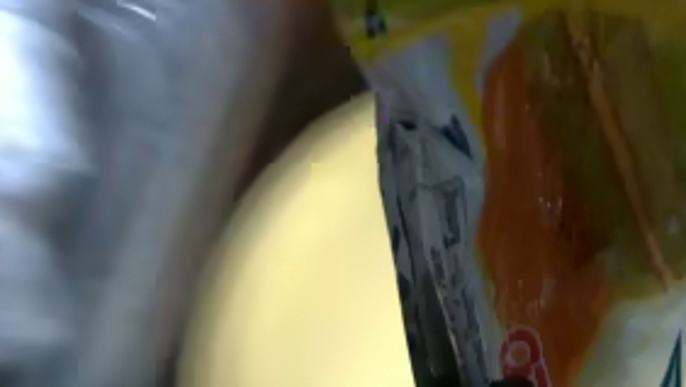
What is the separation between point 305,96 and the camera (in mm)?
241

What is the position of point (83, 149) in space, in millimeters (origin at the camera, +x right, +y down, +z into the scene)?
(-70, -13, 231)

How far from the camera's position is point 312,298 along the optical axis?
0.796ft

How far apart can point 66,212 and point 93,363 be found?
0.142 ft

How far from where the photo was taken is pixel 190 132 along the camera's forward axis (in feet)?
0.77

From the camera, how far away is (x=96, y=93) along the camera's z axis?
0.23m

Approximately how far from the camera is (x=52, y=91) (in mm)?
228

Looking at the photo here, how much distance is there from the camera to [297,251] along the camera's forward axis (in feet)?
0.78

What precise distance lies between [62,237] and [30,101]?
3.8 cm

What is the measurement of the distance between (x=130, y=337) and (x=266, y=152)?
6.4 centimetres

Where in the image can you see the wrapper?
(589, 159)

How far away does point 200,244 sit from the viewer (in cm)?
23.9

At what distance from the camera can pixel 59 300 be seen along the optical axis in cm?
23.4

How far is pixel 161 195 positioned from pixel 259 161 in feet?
0.09

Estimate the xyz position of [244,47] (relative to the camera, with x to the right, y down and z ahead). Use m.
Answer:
(-0.028, -0.043, 0.237)
